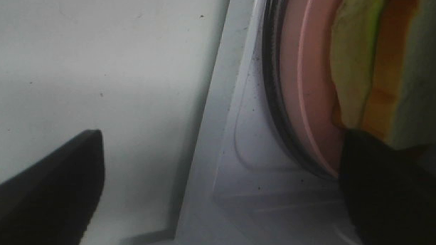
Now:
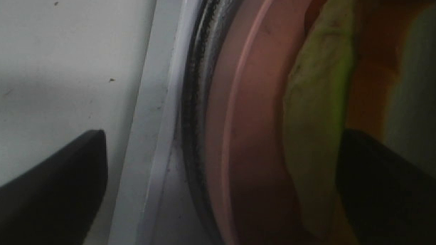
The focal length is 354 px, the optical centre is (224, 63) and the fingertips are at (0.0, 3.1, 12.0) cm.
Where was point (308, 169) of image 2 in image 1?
[347, 79]
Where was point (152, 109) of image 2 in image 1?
[238, 30]
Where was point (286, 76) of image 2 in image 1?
[334, 11]
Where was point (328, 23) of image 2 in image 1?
out of view
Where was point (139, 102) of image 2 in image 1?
[226, 30]
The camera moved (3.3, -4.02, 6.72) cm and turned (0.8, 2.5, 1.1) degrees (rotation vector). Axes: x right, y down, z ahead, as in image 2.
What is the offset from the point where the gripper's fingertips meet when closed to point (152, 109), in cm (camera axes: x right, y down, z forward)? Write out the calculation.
Match in image 1: (238, 30)
Lens distortion: small
Without the rotation = (238, 30) rotated by (-0.8, -2.5, -1.1) degrees = (222, 35)
Shift in y = 35 - 109 = -74 px
Pixels from centre = 35 - 63 = -28 px
Depth = (focal length * move down - pixels from centre * move ahead) / shift = (354 * (-4.02) - (-28) * 6.72) / (-74) = (-1423.08 - (-188.16)) / (-74) = -1234.92 / (-74) = 16.7 cm
Right of the camera = (x - centre x) * depth / focal length = (152 - 224) * 16.7 / 354 = -3.4 cm
Down from the camera = (y - centre y) * depth / focal length = (109 - 63) * 16.7 / 354 = 2.2 cm
Offset = (right, down, depth) - fingertips = (-3.4, 2.2, 16.7) - (0.0, 3.1, 12.0) = (-3.4, -0.9, 4.7) cm
Would the fingertips close on that exact spot? no
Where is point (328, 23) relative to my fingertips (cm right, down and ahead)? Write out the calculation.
Match in image 1: out of view, so can't triangulate
Estimated depth ~ 19.4 cm
Right of the camera = (x - centre x) * depth / focal length = (328 - 224) * 19.4 / 354 = 5.7 cm
Down from the camera = (y - centre y) * depth / focal length = (23 - 63) * 19.4 / 354 = -2.2 cm
Offset = (right, down, depth) - fingertips = (5.7, -2.2, 19.4) - (0.0, 3.1, 12.0) = (5.7, -5.3, 7.4) cm
Would the fingertips close on that exact spot? no
